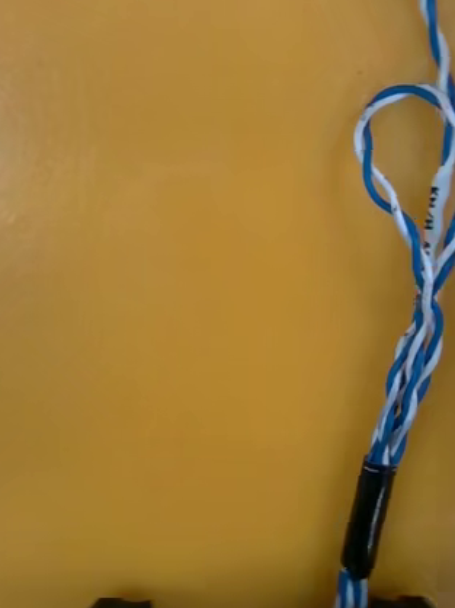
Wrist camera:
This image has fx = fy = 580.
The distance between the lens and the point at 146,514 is 3.8 in.
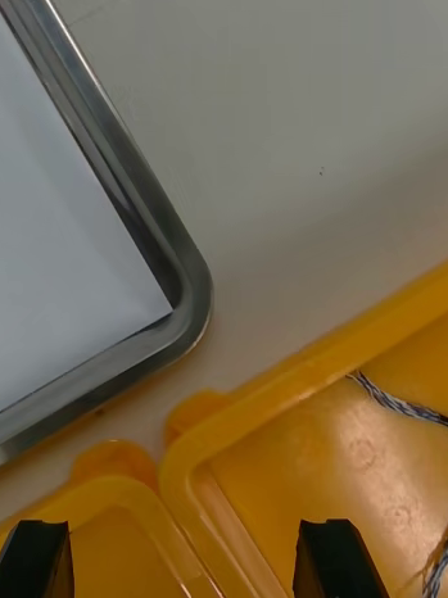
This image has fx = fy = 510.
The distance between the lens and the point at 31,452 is 11.3 in.
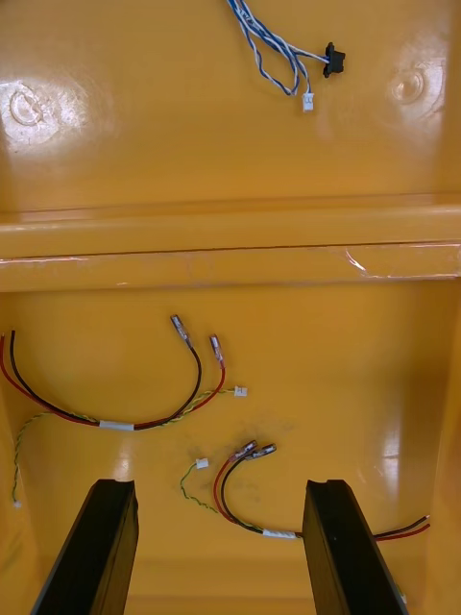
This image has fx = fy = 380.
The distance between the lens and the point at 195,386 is 9.9 in.
